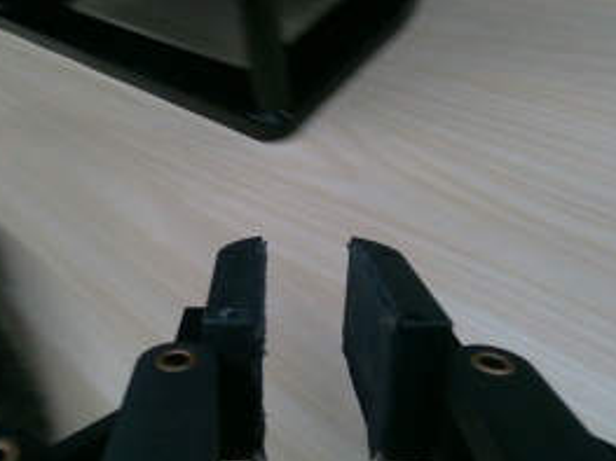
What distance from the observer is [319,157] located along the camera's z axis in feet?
0.77

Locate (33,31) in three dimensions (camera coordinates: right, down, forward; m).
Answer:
(-0.173, -0.126, 0.307)

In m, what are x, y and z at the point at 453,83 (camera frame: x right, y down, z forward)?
(0.070, -0.072, 0.259)

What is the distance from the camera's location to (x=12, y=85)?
28.9 centimetres

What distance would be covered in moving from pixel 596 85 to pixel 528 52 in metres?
0.04

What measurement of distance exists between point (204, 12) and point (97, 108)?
3.98 inches

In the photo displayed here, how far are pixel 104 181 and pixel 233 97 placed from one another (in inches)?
2.90

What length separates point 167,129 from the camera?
0.25 m

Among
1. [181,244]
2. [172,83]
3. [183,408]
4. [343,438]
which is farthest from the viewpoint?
[172,83]

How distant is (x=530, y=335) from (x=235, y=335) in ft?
0.44

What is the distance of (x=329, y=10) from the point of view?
11.23 inches

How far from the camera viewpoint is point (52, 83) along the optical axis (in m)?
0.29

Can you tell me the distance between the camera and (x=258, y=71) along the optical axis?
0.22 m

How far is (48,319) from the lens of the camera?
18.7 centimetres

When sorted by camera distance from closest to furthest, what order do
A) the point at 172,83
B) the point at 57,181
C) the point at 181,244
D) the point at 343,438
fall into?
the point at 343,438, the point at 181,244, the point at 57,181, the point at 172,83

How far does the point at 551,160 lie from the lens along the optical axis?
225mm

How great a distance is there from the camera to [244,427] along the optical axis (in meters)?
0.08

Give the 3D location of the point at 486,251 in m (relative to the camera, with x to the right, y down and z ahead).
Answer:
(0.066, 0.008, 0.198)

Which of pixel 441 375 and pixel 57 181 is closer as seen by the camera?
pixel 441 375

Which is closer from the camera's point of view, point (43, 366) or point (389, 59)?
point (43, 366)

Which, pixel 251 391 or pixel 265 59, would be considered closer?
pixel 251 391

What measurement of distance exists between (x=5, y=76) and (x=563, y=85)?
12.13 inches
